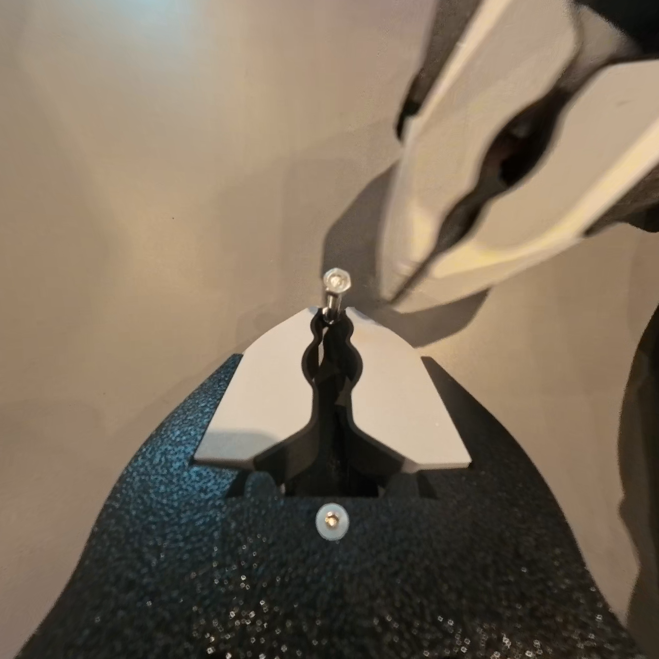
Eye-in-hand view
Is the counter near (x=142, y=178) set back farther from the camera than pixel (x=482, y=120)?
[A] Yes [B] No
[A] Yes
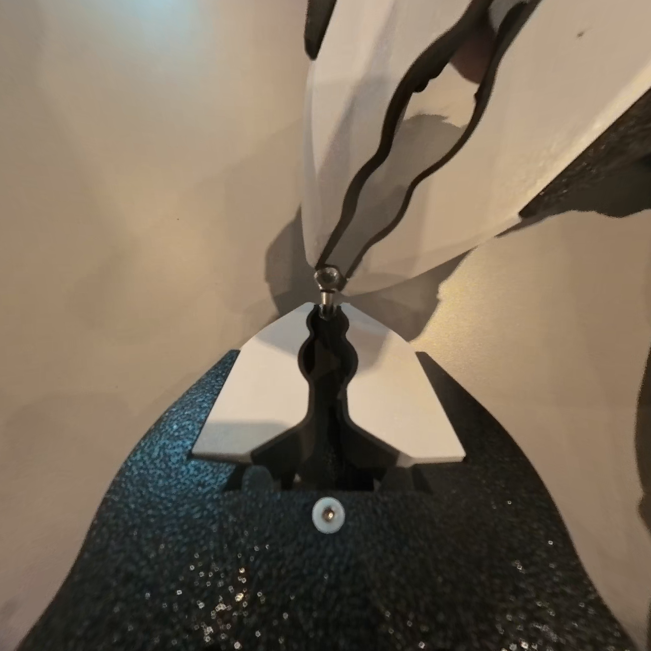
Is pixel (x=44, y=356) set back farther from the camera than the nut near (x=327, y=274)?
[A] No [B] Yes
[B] Yes
